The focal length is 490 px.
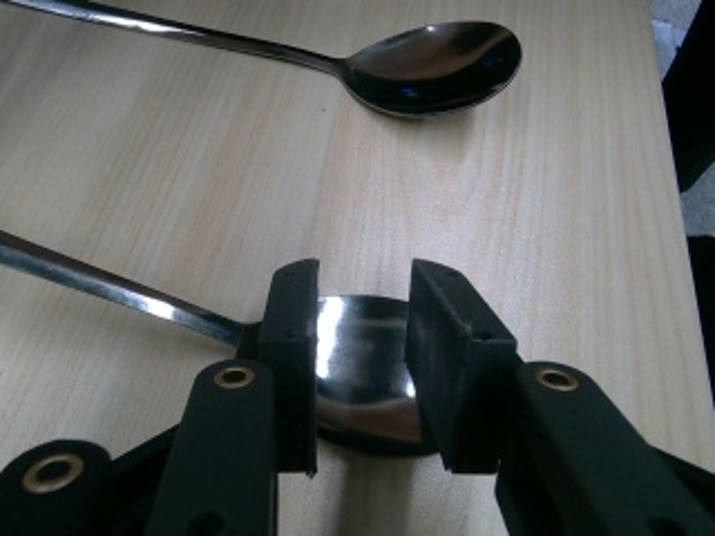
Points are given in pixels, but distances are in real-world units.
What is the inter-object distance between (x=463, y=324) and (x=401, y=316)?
25 mm

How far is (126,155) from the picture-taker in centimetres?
12.8

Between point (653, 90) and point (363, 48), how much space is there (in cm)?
9.8

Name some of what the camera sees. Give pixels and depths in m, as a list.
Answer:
- polished steel spoon (365, 380): 0.089 m

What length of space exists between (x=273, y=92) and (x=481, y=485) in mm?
119

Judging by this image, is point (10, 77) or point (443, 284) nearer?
point (443, 284)

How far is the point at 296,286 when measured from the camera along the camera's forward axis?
0.278 ft

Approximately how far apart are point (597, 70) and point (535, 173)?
0.05 metres

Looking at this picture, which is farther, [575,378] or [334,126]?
[334,126]

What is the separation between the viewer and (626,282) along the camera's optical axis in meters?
0.13

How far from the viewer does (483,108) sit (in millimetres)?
154

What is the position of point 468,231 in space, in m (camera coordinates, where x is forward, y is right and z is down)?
(0.134, 0.030, -0.010)

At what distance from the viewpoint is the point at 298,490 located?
0.328ft

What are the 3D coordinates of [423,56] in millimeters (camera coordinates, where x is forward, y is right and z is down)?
(145, 19, -62)

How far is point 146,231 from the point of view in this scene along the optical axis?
12.0cm

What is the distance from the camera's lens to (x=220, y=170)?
131mm

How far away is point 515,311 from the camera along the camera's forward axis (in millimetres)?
125

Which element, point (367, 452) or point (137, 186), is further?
point (137, 186)
